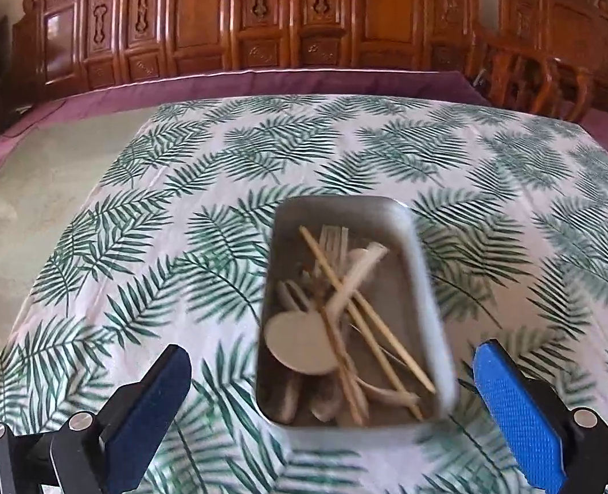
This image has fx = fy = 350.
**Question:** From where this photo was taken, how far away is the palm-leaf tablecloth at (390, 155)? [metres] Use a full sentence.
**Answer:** The palm-leaf tablecloth at (390, 155) appears at a camera distance of 0.475 m.

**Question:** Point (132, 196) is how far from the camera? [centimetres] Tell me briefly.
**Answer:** The z-distance from the camera to point (132, 196) is 42.4 cm.

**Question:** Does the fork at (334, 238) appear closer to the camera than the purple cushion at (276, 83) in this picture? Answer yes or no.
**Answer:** Yes

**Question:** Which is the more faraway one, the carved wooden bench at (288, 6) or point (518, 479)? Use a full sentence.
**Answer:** Checking the carved wooden bench at (288, 6) against point (518, 479), the farther from the camera turns out to be the carved wooden bench at (288, 6).

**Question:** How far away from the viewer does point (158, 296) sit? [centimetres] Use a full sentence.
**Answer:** Seen from the camera, point (158, 296) lies at a depth of 30.9 cm.

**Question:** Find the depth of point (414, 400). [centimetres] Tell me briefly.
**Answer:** The z-distance from the camera to point (414, 400) is 21.8 cm.

